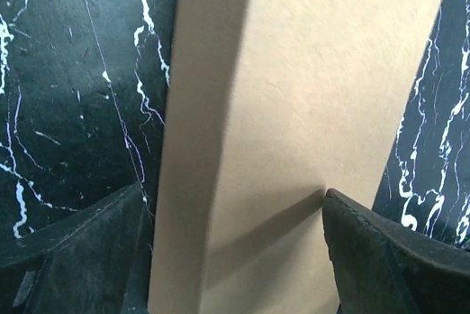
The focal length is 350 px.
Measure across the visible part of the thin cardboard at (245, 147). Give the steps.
Real span ≈ 9.8 cm
Edge pixels: (164, 137), (384, 164)
Span in the image = √((384 − 164)² + (164 − 137)²) = 222 px
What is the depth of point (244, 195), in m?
0.122
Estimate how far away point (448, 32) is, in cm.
24.1
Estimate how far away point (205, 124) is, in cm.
11.8
